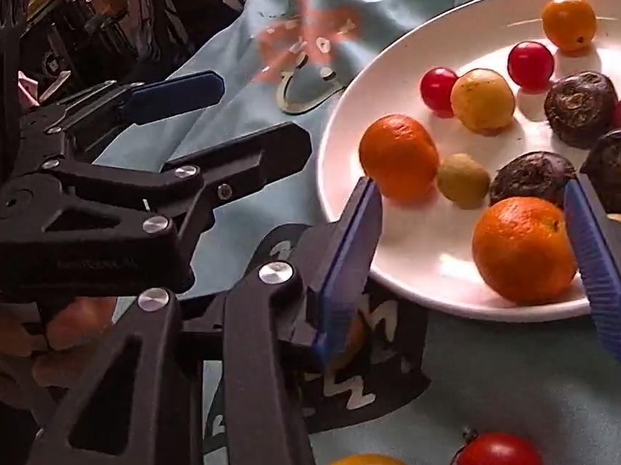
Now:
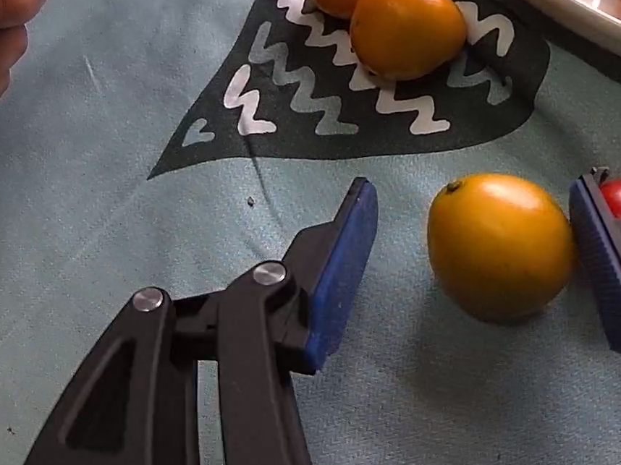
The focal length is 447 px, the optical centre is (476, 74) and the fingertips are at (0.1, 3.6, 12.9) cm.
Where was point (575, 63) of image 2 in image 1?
[453, 330]
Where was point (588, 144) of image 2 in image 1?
[470, 402]
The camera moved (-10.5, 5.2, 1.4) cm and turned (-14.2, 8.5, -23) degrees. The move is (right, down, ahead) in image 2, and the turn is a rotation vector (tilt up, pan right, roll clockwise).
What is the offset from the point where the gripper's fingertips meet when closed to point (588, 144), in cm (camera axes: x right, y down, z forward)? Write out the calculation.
In image 1: (470, 402)
Lens distortion: too large to triangulate
Depth ≈ 14.6 cm
Right of the camera ≈ 3.8 cm
Down from the camera ≈ 2.4 cm
Offset = (right, down, depth) - fingertips = (3.8, 2.4, 14.6) - (0.1, 3.6, 12.9) = (3.7, -1.2, 1.7) cm
Would the fingertips close on that exact spot? no
